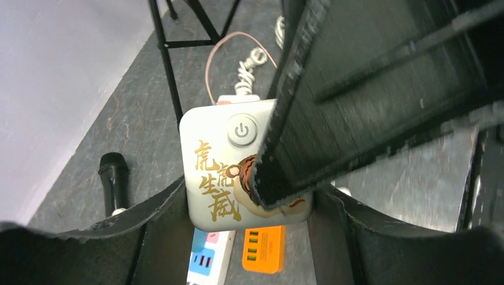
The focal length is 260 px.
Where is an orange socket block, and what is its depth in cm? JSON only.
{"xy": [265, 238], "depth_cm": 33.8}
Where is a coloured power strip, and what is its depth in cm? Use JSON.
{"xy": [212, 244], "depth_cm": 35.8}
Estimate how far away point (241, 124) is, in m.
0.108
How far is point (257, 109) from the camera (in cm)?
11.1
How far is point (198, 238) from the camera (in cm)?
35.3
